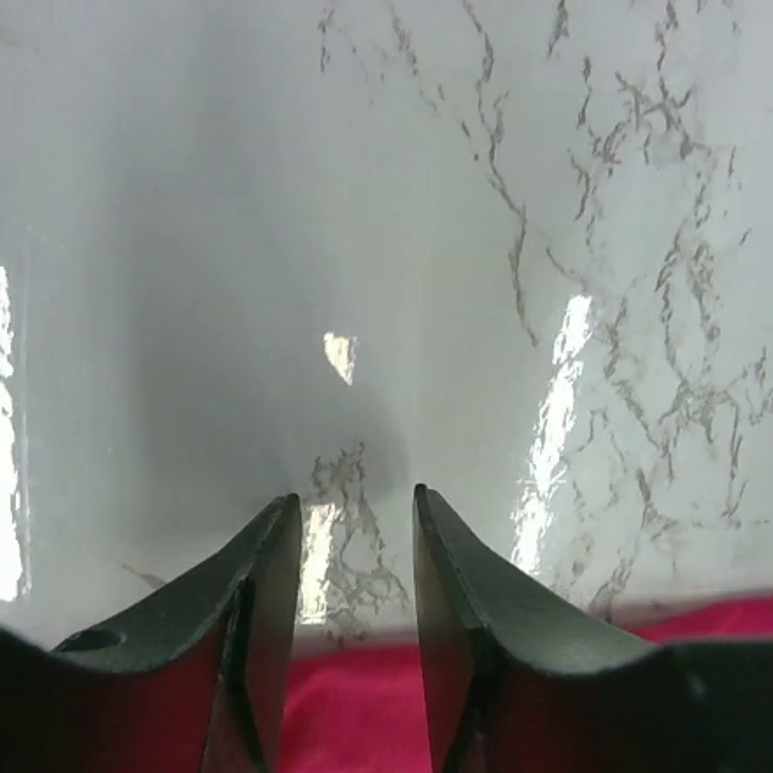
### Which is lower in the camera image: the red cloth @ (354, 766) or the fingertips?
the red cloth @ (354, 766)

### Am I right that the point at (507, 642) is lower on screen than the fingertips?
yes

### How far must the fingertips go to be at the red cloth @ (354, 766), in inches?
2.7

